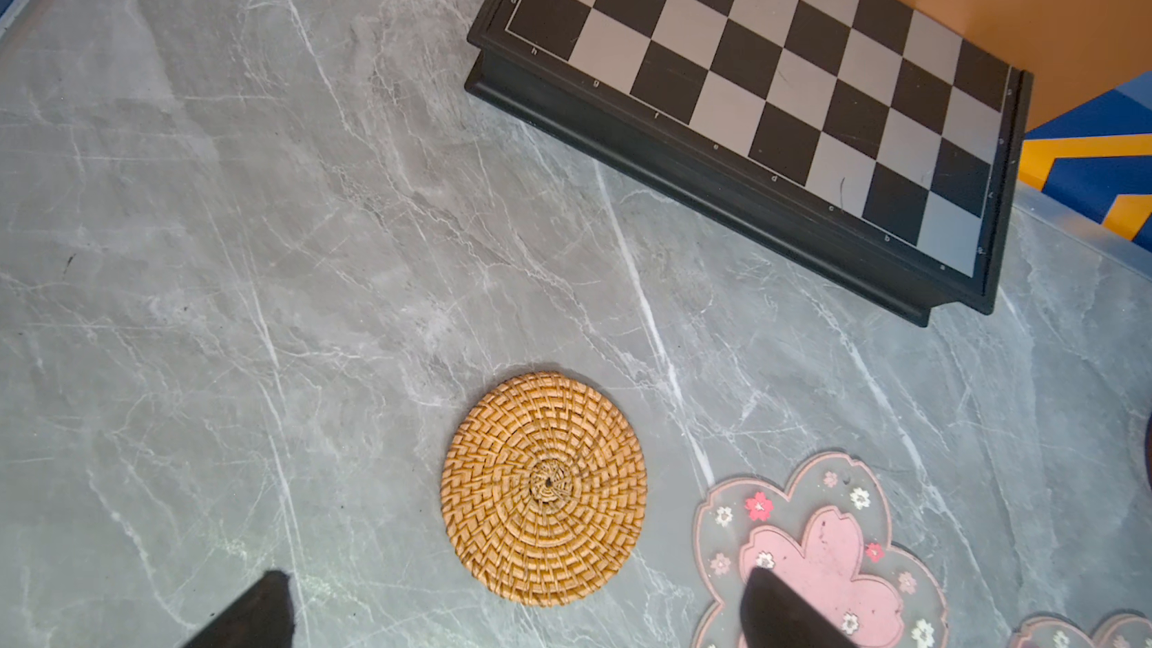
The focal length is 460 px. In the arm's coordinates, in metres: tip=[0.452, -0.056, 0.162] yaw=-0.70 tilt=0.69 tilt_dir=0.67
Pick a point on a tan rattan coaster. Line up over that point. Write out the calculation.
Tan rattan coaster: pixel (542, 494)
Spot straight below the gripper: (467, 503)
Gap right in the picture: about 0.038 m
Gap up in the picture: about 0.003 m
Picture right, in the arm's axes = (cos(yaw), sin(yaw)) = (cos(-0.70), sin(-0.70)) = (0.765, -0.644)
Picture up, in the arm's axes = (-sin(yaw), cos(yaw)) = (0.644, 0.765)
Move = gap right * picture right + gap up * picture up = 0.038 * (0.765, -0.644) + 0.003 * (0.644, 0.765) = (0.031, -0.022) m
Goal = tip + move = (0.452, -0.056) + (0.031, -0.022) = (0.483, -0.078) m
Length of the move = sqrt(0.031^2 + (-0.022)^2) = 0.038 m
Lined up before the move (within 0.02 m)? 0.038 >= 0.02, so no
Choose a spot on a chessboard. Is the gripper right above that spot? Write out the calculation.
Chessboard: pixel (711, 58)
Spot straight below the gripper: (467, 503)
Gap right in the picture: about 0.129 m
Gap up in the picture: about 0.221 m
Picture right, in the arm's axes = (cos(yaw), sin(yaw)) = (cos(-0.70), sin(-0.70)) = (0.765, -0.644)
Picture up, in the arm's axes = (-sin(yaw), cos(yaw)) = (0.644, 0.765)
Move = gap right * picture right + gap up * picture up = 0.129 * (0.765, -0.644) + 0.221 * (0.644, 0.765) = (0.241, 0.086) m
Goal = tip + move = (0.452, -0.056) + (0.241, 0.086) = (0.693, 0.030) m
Length of the move = sqrt(0.241^2 + 0.086^2) = 0.256 m
Lined up (within 0.02 m)? 0.256 >= 0.02, so no
